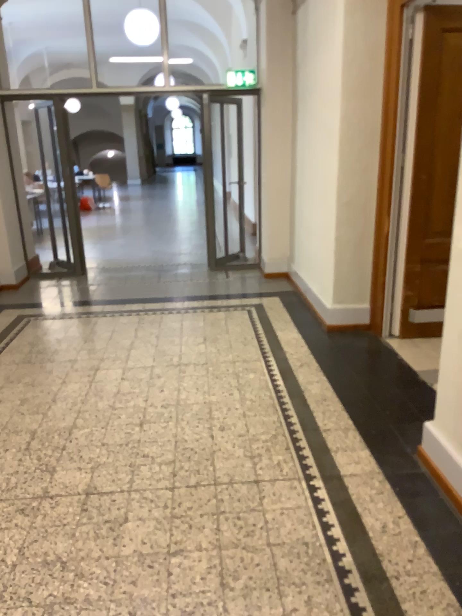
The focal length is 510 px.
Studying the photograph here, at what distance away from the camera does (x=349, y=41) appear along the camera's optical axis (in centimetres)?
368

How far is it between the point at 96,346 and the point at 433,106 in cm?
312

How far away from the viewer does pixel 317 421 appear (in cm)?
292

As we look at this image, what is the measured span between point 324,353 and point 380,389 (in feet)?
2.17

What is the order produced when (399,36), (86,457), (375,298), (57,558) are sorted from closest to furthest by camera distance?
(57,558), (86,457), (399,36), (375,298)

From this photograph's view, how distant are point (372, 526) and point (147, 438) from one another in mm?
1280

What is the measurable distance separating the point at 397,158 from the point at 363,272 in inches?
36.2

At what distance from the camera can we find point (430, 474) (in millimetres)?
2393

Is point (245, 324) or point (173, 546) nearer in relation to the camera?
point (173, 546)

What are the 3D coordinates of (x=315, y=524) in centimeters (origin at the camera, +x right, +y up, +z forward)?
(36, -94, 213)

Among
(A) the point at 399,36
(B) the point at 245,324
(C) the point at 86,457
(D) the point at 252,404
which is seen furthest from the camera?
(B) the point at 245,324

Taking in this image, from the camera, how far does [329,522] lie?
2.14 meters

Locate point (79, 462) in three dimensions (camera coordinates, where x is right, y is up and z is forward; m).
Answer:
(-0.78, -0.83, 2.60)

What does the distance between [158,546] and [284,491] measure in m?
0.63

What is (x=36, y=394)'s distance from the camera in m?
3.32

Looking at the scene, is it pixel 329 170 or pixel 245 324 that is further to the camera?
pixel 245 324

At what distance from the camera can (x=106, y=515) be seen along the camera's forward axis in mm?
2221

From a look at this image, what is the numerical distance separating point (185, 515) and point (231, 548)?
28cm

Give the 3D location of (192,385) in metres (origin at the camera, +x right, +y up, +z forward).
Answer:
(-0.25, -0.56, 3.41)

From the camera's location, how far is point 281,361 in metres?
3.74

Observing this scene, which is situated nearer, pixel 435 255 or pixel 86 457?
pixel 86 457

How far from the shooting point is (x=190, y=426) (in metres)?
2.91

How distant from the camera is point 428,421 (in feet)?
8.87
